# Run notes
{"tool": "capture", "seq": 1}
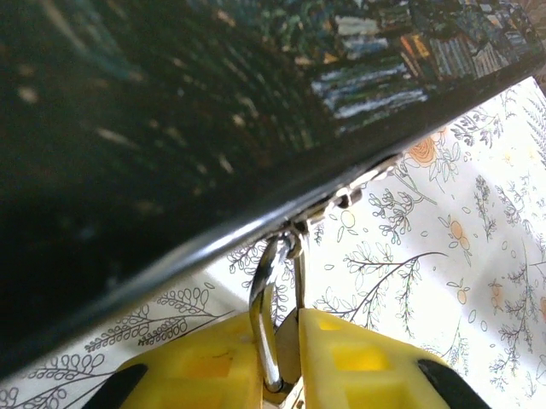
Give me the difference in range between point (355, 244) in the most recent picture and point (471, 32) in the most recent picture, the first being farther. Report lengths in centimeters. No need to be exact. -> 8
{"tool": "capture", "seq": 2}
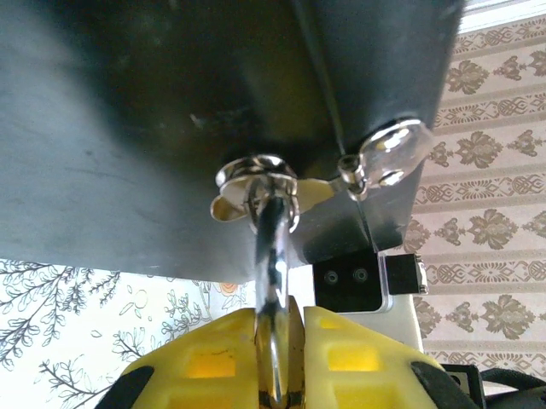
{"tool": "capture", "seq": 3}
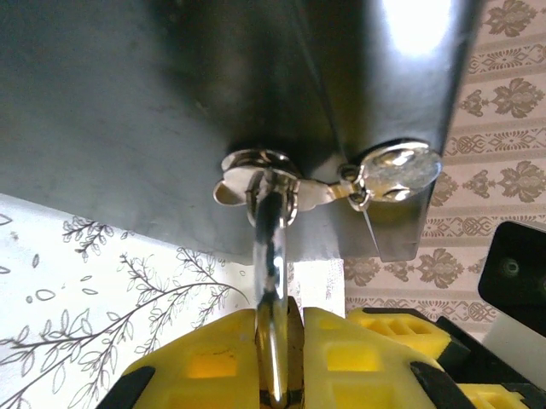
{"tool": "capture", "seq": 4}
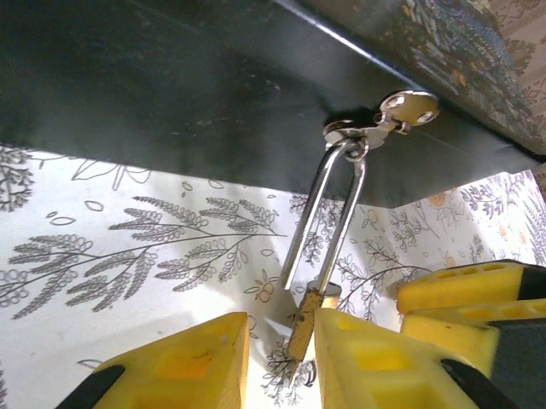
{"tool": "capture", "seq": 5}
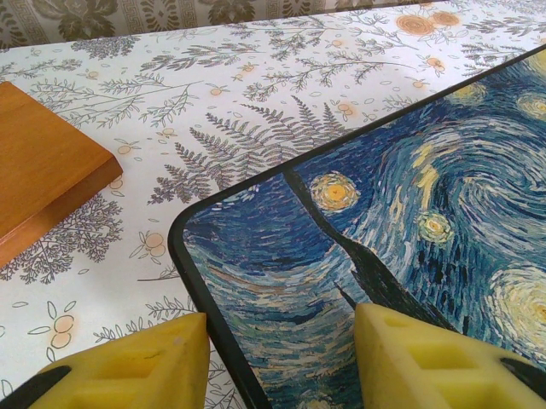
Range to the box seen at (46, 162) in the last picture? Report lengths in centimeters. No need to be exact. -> 21
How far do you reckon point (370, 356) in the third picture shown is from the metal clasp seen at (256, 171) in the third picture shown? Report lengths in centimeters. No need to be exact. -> 4
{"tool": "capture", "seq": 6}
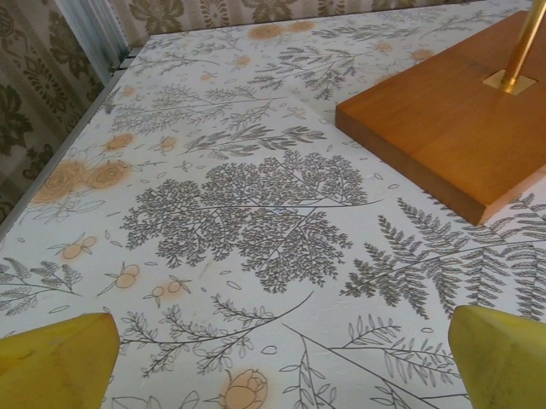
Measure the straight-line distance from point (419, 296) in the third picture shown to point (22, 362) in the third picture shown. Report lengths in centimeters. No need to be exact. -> 60
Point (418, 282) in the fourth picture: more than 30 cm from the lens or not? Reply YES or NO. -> NO
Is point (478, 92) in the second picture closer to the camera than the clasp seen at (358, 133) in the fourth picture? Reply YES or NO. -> NO
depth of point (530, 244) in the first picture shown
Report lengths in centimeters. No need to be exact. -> 26
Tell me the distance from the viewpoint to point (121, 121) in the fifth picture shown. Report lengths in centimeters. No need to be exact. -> 25
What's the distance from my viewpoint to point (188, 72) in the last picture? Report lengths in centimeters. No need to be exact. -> 34
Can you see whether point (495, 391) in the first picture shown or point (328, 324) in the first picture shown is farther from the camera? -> point (495, 391) in the first picture shown
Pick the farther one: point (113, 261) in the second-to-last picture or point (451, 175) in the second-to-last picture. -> point (113, 261) in the second-to-last picture
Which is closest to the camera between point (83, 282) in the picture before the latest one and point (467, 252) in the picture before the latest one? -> point (467, 252) in the picture before the latest one
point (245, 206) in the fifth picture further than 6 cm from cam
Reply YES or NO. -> YES
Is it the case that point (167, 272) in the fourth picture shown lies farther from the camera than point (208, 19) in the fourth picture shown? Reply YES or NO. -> YES
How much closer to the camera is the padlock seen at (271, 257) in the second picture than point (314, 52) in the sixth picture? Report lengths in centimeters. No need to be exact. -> 27
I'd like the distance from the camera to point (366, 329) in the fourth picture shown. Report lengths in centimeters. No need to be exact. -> 8
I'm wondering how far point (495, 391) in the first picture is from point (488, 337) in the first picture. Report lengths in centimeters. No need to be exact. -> 3
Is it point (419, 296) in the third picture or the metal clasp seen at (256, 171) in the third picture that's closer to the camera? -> metal clasp seen at (256, 171) in the third picture
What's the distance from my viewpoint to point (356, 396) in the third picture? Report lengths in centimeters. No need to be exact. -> 6
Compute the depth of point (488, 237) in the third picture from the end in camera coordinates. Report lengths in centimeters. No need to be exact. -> 31
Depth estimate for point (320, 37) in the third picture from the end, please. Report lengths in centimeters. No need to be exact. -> 7
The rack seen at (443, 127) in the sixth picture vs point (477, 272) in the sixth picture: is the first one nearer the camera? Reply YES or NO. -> NO
